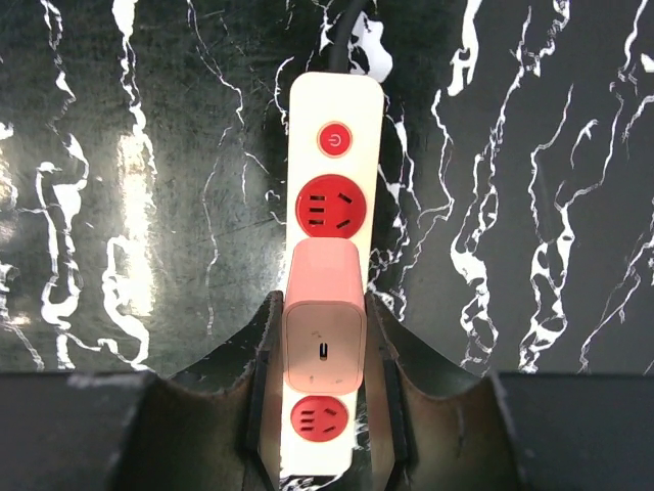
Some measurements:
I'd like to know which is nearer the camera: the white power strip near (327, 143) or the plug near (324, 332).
the plug
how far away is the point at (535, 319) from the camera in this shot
about 10.6 inches
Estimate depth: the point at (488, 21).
about 8.3 inches
